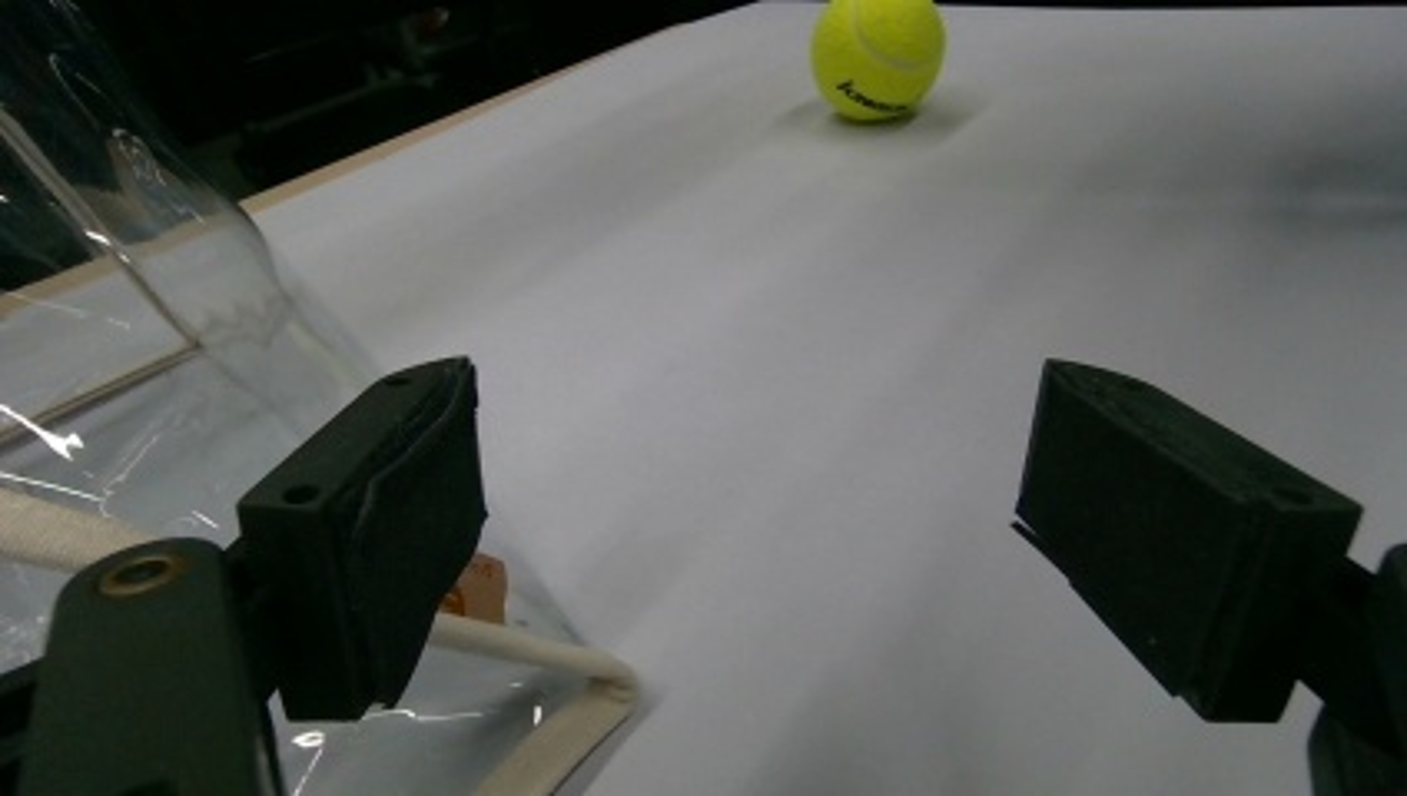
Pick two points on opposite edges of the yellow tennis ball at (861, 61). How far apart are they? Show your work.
True span ≈ 6.3 cm
Endpoints: (811, 61), (940, 61)
Span in the image = 940 - 811 = 129 px
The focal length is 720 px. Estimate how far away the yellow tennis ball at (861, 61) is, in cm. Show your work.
Distance from the camera = focal length × true span / span in the image = 720 × 6.3 / 129 = 35.2 cm
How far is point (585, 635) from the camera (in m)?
0.16
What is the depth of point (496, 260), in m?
0.31
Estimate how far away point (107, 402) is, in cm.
25.7
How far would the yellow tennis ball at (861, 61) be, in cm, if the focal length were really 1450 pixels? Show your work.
Distance from the camera = focal length × true span / span in the image = 1450 × 6.3 / 129 = 70.8 cm
